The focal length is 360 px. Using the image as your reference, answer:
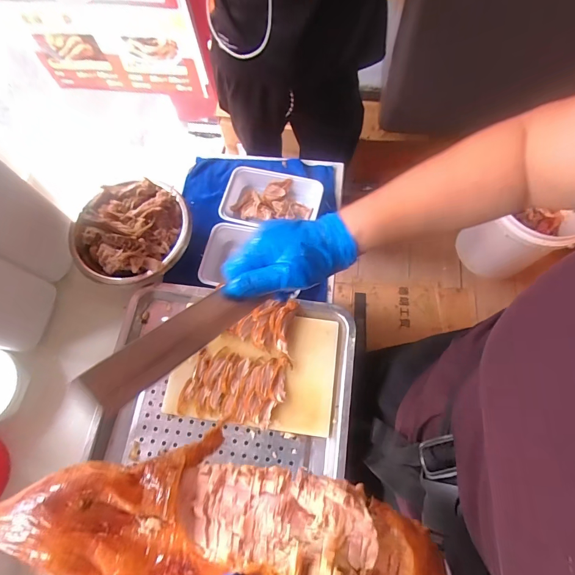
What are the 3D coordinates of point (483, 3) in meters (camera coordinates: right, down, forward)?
(0.421, -0.609, 0.763)

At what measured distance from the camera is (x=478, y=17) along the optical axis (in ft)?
2.633

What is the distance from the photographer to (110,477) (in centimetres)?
20.7

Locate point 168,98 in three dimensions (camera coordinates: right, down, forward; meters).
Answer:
(-0.536, -0.848, 1.595)

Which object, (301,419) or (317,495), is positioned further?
(301,419)

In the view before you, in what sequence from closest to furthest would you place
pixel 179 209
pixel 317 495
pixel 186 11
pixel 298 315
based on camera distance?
pixel 317 495 → pixel 298 315 → pixel 179 209 → pixel 186 11

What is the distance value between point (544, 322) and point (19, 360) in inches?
25.48

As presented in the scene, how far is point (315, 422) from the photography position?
0.473m

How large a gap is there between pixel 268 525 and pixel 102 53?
1698mm

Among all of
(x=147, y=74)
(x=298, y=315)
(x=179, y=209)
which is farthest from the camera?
(x=147, y=74)

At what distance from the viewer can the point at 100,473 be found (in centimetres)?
20.8

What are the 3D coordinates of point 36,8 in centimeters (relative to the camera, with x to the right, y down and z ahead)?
(-88.9, -98.9, 125.8)

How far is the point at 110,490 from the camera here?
0.201 meters

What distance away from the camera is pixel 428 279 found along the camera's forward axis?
136.8 cm

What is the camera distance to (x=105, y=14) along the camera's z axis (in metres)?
1.264

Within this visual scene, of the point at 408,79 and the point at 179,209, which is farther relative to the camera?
the point at 408,79

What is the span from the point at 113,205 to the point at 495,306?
51.46 inches

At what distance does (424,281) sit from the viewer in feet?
4.489

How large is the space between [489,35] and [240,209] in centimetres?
79.5

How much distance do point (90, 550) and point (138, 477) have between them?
0.040 meters

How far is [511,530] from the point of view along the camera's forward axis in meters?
0.174

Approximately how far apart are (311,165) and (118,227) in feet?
1.156

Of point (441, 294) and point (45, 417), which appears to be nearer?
point (45, 417)
